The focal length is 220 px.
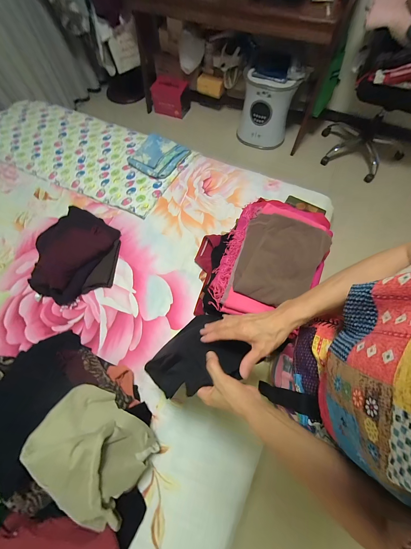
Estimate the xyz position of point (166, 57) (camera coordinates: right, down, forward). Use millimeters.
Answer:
(-316, -1760, 1770)

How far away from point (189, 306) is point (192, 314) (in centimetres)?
3.1

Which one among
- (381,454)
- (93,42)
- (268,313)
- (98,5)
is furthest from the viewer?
(93,42)

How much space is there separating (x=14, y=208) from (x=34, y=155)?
293 millimetres

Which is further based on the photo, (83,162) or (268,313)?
(83,162)

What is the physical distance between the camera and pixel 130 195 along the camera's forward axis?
2.963 feet

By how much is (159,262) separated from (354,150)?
1793mm

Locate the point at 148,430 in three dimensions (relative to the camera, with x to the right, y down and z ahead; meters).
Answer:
(-0.140, 0.384, 0.535)

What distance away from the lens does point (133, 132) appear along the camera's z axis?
1.094m

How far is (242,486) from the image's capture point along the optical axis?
0.536 metres

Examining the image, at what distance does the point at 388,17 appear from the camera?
1.006 m

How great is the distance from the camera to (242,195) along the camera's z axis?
92.9 cm

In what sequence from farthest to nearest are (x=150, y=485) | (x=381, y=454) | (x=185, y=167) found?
(x=185, y=167), (x=150, y=485), (x=381, y=454)

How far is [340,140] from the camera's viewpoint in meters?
1.718

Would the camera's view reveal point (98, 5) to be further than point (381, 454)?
Yes

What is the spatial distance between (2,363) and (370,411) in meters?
0.906

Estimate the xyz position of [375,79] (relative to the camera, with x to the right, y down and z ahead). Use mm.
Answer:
(896, -1023, 1147)

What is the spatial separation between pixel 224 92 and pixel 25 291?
2015mm

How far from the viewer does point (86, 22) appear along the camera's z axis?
1480 mm

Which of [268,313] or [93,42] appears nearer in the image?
[268,313]

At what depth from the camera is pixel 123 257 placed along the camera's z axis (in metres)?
0.812

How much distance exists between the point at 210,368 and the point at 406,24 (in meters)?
1.742

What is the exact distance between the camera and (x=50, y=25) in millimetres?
1521
